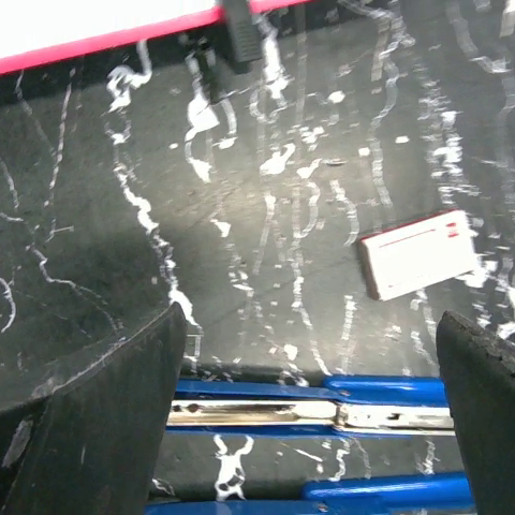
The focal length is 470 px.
Query: how far till the fingertips are even with the small white box at pixel (415, 254)
Report lengths in cm. No need to be exact.
Result: 10cm
Query: left or right of the jaws: the small white box at pixel (415, 254)
Result: right
